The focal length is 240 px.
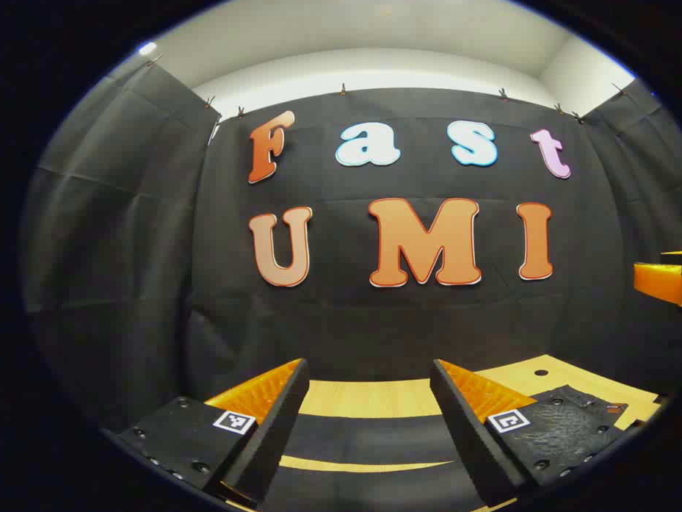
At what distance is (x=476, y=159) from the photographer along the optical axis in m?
0.613

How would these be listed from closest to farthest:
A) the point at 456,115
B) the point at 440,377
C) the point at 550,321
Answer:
the point at 440,377 < the point at 550,321 < the point at 456,115

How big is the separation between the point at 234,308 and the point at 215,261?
0.675 ft

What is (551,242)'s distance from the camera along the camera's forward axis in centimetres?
52.2

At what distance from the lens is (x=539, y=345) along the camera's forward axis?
49.4 centimetres

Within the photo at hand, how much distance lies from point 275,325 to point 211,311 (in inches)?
10.99

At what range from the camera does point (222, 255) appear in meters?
0.782

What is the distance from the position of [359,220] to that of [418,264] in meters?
0.229

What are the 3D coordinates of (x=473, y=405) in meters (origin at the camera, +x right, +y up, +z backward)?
(0.055, -0.074, -0.070)

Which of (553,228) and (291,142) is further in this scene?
(291,142)

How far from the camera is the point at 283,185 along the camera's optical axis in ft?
2.481

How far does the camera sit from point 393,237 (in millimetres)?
658

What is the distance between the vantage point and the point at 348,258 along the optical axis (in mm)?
693

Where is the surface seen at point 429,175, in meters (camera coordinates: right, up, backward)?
(0.266, 0.285, -0.653)

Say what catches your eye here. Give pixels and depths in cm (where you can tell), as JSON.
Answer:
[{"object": "jeans", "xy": [368, 437]}, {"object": "wooden table", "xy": [368, 397], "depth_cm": 54.4}]

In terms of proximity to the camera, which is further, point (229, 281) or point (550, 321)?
point (229, 281)

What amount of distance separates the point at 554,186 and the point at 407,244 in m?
0.605

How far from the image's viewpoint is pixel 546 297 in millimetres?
511
